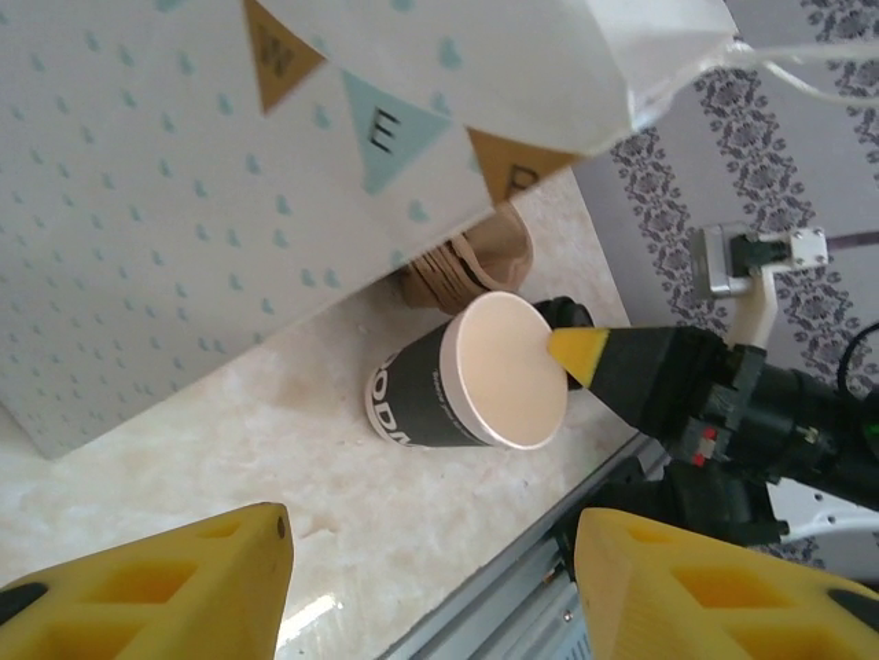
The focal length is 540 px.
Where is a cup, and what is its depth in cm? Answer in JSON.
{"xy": [481, 381], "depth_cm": 31.8}
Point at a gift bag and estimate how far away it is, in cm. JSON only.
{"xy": [221, 164], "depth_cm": 9.9}
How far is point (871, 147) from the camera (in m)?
0.616
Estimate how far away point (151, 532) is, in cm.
25.4
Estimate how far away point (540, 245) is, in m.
0.628
